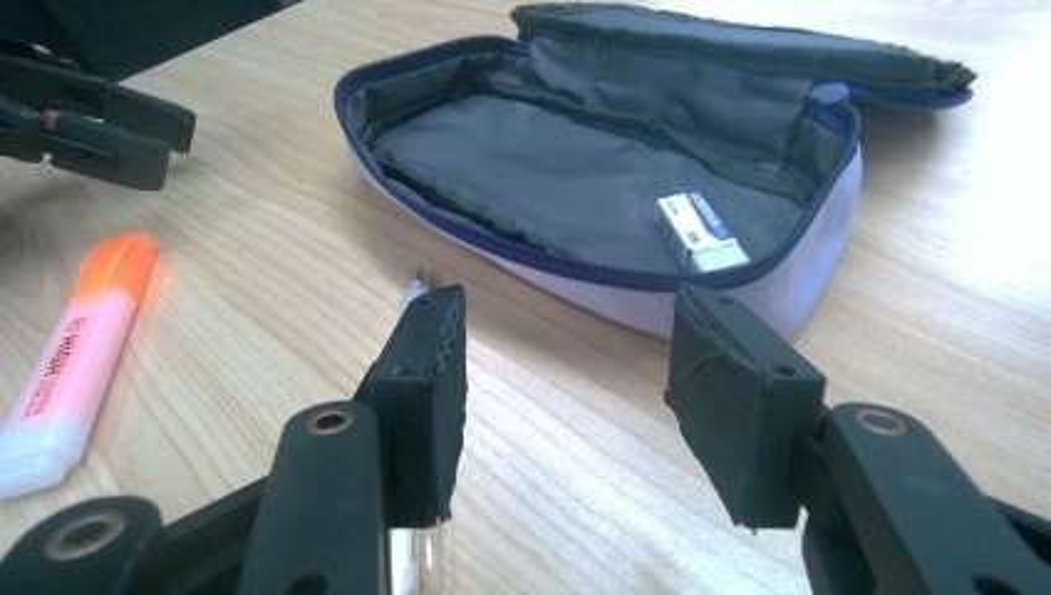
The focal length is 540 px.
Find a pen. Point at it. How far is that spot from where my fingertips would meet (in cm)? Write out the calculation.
Where the fingertips would meet: pixel (567, 328), depth ≈ 11.2 cm
Pen: pixel (45, 430), depth ≈ 17.4 cm
Forward = object depth - fingertip depth = 17.4 - 11.2 = 6.2 cm
Right of the fingertips ≈ -16.4 cm
Down from the fingertips ≈ 3.7 cm
Straight-line distance = √(forward² + right² + down²) = √(6.2² + (-16.4)² + 3.7²) = 17.9 cm
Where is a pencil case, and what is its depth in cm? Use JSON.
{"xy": [526, 137], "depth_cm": 26.5}
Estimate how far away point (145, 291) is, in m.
0.24
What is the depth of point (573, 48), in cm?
28.1
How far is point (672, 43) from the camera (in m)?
0.24
